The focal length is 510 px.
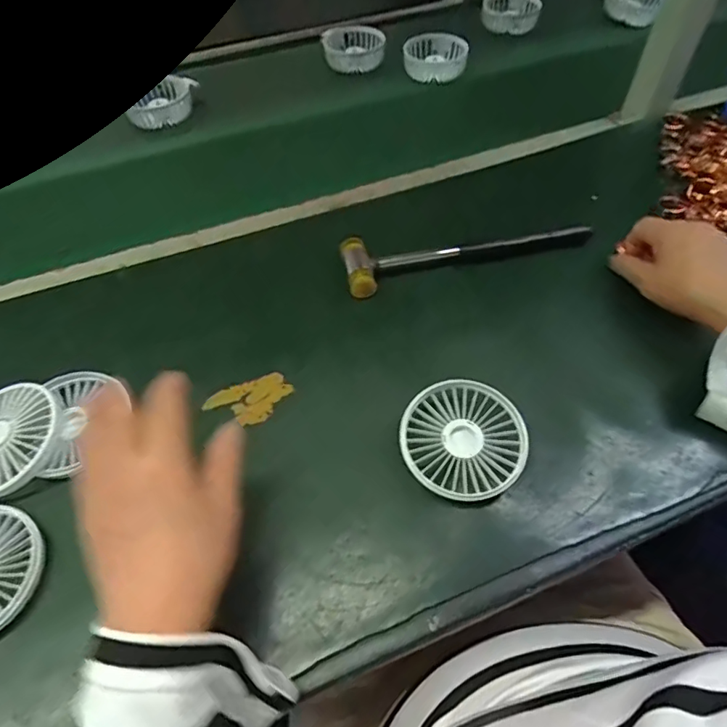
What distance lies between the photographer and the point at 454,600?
12.86 inches

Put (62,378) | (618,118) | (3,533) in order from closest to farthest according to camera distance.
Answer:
(3,533) → (62,378) → (618,118)

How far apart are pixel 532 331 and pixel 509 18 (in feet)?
1.91

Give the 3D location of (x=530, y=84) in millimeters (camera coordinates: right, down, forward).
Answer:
(281, -469, 865)

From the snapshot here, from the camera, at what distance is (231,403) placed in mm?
413

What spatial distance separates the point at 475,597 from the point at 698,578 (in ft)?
2.13

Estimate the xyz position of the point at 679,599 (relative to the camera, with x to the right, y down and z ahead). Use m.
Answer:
(0.501, 0.374, 0.815)

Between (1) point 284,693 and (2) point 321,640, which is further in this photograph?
(2) point 321,640

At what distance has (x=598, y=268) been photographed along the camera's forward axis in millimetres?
475

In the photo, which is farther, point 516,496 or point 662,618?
point 662,618

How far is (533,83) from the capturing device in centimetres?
85.5

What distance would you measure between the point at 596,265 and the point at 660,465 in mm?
194

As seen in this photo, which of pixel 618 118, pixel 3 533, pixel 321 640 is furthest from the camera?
pixel 618 118

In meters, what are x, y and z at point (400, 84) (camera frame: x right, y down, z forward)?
(0.052, -0.398, 0.734)

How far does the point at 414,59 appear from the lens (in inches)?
27.28

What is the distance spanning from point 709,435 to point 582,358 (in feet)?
0.34

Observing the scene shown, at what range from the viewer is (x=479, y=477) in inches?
14.30

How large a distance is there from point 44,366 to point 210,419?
15.9 cm

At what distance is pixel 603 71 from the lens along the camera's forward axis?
2.360 ft

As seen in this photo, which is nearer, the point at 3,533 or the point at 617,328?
the point at 3,533

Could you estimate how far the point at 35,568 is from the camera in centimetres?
33.8

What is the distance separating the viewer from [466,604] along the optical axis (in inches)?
12.82

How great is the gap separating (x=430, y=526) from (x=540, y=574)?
0.08 m
